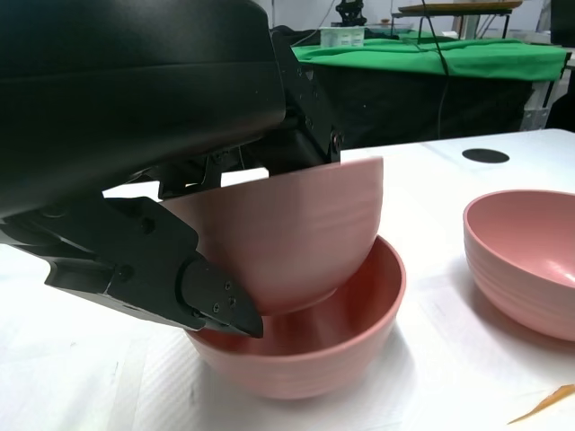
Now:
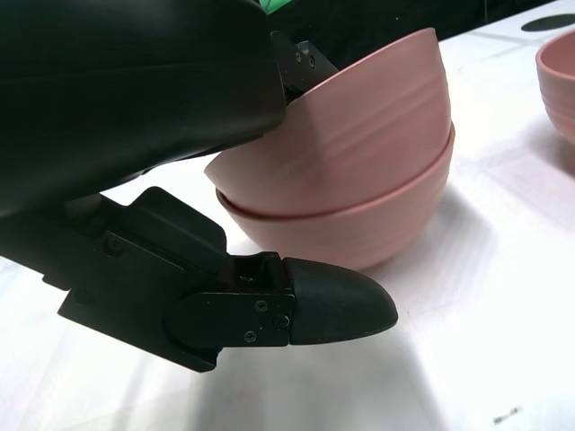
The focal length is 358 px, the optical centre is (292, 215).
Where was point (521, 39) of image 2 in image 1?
[460, 164]
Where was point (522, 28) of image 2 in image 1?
[463, 153]
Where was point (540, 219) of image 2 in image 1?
[447, 355]
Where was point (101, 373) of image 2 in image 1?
out of view
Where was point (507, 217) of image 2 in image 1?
[422, 347]
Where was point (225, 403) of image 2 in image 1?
out of view
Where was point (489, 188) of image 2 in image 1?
[412, 312]
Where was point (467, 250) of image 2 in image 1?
[384, 375]
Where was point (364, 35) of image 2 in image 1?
[333, 112]
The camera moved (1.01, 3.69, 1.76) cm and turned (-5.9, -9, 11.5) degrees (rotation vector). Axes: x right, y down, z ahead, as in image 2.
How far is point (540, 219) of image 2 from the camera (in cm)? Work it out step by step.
Match in image 1: (447, 355)
Lens distortion: small
Without the rotation = (447, 355) rotated by (5.9, 9, -11.5) degrees = (536, 284)
Disparity in y = 284 - 219 = 65 px
Pixels from centre = 284 - 215 = 69 px
Depth = (focal length * move down - pixels from centre * move ahead) / disparity = (358 * 3.69 - 69 * 1.76) / 65 = (1321.02 - 121.44) / 65 = 1199.58 / 65 = 18.5 cm
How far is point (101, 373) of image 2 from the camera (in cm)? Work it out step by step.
Match in image 1: out of view, so can't triangulate
Depth ~ 17.5 cm
